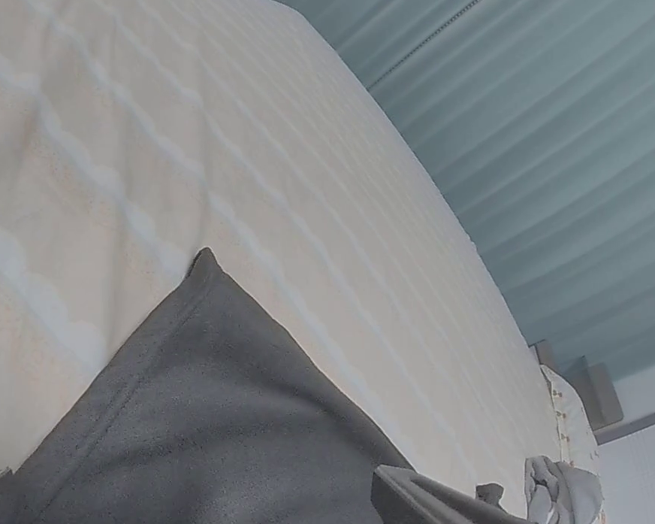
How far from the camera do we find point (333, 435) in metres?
0.245

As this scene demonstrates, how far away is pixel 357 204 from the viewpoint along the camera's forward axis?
0.499 meters

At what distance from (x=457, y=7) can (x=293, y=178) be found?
4.250 feet

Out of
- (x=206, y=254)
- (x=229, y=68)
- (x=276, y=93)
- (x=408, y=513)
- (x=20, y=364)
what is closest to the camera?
(x=408, y=513)

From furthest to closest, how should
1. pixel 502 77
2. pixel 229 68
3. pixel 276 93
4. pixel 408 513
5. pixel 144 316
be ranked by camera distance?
pixel 502 77
pixel 276 93
pixel 229 68
pixel 144 316
pixel 408 513

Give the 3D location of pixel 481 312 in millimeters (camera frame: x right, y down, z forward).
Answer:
(342, 105, 873)

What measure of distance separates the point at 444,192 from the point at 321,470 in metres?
1.463

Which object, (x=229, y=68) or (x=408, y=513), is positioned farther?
(x=229, y=68)

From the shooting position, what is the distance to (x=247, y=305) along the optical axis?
0.222m

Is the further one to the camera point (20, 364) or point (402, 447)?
point (402, 447)

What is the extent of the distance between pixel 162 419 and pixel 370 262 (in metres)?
0.325

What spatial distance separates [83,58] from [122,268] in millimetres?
175

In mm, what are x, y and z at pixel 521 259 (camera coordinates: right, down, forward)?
(795, -16, 1604)

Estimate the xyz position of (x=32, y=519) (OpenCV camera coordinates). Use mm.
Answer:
(-92, 88, 88)

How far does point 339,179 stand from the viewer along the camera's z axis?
1.626 feet

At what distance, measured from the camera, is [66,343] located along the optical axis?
0.433 feet

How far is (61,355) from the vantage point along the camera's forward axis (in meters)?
0.128

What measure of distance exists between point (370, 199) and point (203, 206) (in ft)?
1.131

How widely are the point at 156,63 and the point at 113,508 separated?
33.6 centimetres

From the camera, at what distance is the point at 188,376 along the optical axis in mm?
171

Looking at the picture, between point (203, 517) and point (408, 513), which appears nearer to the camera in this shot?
point (408, 513)

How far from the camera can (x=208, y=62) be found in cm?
38.2

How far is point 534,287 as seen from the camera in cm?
164.6
